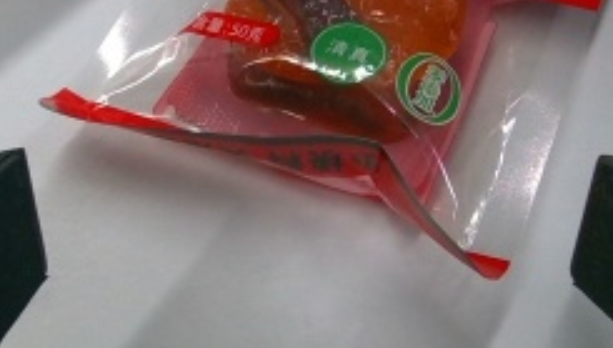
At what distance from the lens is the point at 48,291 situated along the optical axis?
12.4 cm

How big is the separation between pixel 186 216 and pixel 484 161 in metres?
0.074

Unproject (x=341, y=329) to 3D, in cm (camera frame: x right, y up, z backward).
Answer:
(0.7, -3.4, -11.7)

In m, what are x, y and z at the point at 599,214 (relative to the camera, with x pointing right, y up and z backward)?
(0.045, -0.006, -0.087)

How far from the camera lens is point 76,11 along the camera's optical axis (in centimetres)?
16.7

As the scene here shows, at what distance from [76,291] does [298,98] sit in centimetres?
7.0

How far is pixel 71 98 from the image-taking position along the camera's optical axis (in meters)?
0.136

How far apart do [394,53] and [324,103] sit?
0.063ft

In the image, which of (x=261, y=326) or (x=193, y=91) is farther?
(x=193, y=91)

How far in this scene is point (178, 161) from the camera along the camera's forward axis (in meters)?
0.140

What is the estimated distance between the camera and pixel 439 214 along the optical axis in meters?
0.129

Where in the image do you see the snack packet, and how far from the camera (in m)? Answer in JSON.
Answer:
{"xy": [341, 58], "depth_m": 0.123}

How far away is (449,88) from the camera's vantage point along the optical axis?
12.6cm

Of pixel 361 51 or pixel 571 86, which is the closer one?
pixel 361 51

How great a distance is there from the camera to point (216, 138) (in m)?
0.125

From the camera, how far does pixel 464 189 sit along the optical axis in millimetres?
133

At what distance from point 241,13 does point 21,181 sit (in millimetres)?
72
